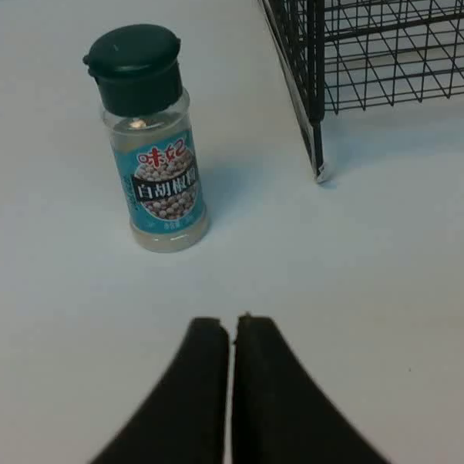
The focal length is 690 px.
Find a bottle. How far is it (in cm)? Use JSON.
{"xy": [132, 58], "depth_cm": 27.5}
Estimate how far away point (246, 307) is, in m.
0.298
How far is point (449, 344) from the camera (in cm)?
27.3
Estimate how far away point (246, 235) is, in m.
0.331
